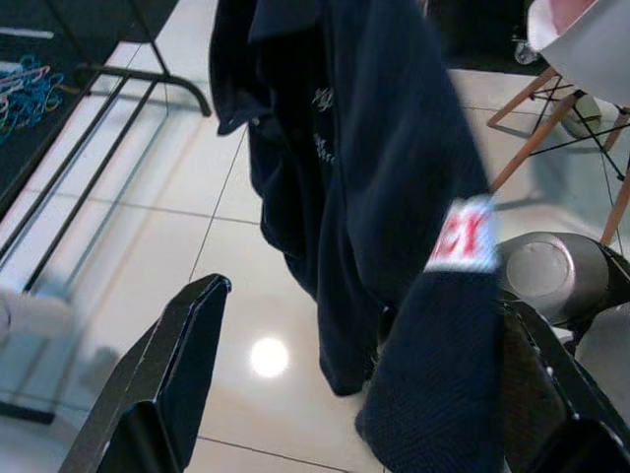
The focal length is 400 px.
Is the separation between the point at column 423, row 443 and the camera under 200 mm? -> Yes.
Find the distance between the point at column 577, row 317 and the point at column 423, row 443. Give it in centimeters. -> Straight line: 33.8 cm.
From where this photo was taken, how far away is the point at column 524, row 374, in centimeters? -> 7.7 cm, roughly.
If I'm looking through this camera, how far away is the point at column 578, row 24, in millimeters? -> Looks like 674 mm.
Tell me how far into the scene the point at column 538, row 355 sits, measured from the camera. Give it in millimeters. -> 76 mm from the camera.
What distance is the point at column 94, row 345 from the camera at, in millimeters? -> Its depth is about 997 mm.
